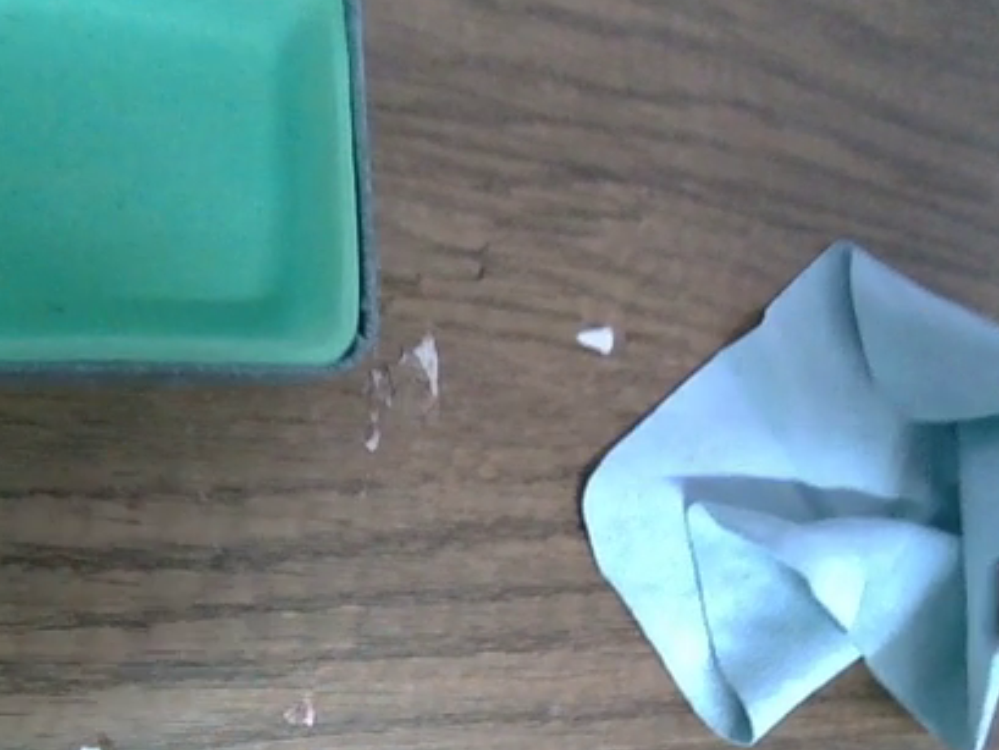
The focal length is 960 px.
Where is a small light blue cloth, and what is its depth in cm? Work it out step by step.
Pixel: (814, 511)
Edges: (742, 744), (909, 283)
Size in pixels = sqrt((909 - 742)^2 + (744 - 283)^2) = 490 px
Real size: about 10.7 cm
Depth = focal length * real size / size in pixels = 960 * 10.7 / 490 = 21.0 cm
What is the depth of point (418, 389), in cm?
17.0
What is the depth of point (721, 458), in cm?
19.8
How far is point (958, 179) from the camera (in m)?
0.23
